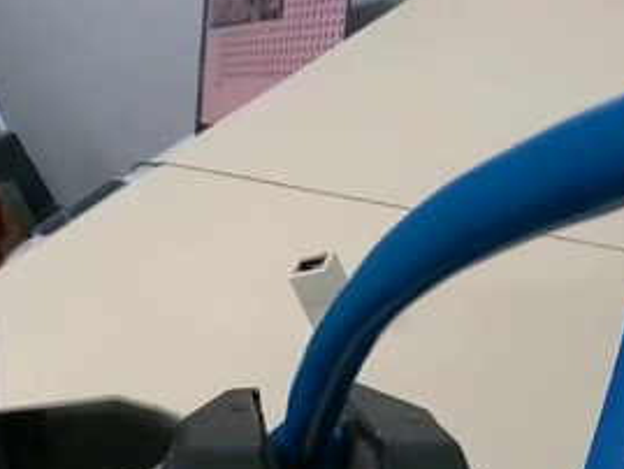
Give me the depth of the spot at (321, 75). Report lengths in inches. 30.3 inches
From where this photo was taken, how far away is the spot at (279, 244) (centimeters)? 52.9 centimeters
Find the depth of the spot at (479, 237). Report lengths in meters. 0.064 meters
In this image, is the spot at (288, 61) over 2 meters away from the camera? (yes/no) no
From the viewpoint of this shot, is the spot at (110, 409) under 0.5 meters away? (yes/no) yes
